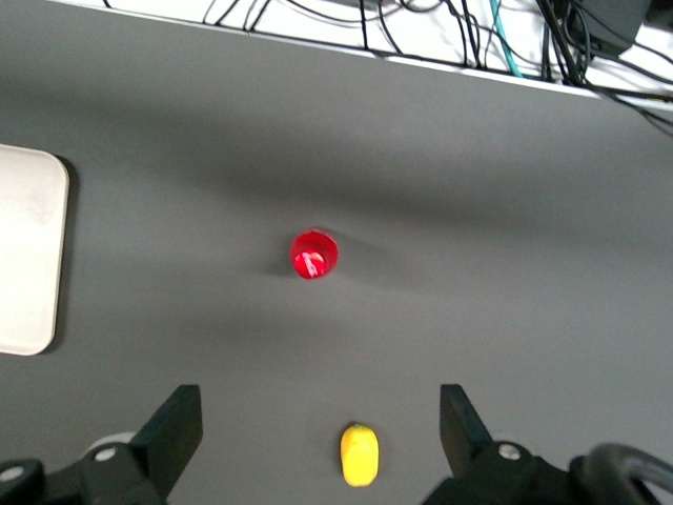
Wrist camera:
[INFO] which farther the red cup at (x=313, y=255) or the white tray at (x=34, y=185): the white tray
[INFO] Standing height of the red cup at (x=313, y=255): 7.1in
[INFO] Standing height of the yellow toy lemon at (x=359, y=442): 1.6in
